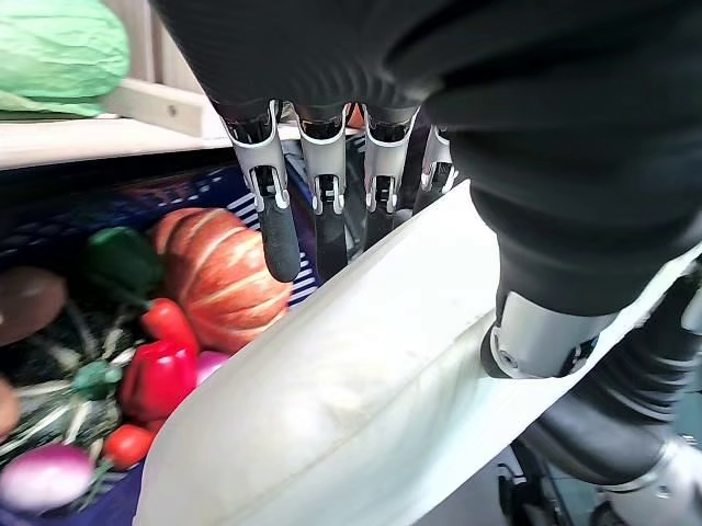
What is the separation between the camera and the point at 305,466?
8.9 centimetres

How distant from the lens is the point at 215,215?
45.0cm

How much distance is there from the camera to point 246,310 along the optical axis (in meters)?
0.442

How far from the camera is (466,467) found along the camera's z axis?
0.106 m

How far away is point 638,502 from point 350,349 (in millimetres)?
163

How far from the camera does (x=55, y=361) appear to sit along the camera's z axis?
0.347 metres

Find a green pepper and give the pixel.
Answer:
(121, 261)

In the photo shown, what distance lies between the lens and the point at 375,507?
0.099 meters

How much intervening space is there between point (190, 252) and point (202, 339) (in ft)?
0.382

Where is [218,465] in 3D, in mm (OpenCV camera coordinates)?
(-37, 48, 92)

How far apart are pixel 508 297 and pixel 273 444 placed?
6.9 centimetres

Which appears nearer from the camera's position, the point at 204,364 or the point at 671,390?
the point at 671,390

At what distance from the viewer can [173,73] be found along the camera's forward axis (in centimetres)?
25.7

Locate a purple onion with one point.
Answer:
[43, 478]

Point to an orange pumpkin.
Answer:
(219, 273)

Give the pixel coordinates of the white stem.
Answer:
(362, 404)

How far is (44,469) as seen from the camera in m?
0.311

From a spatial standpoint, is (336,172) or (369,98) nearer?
(369,98)

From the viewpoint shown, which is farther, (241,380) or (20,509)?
(20,509)

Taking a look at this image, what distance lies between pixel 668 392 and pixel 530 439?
63 millimetres

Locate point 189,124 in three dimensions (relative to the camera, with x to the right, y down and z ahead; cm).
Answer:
(-11.9, -11.3, 24.1)
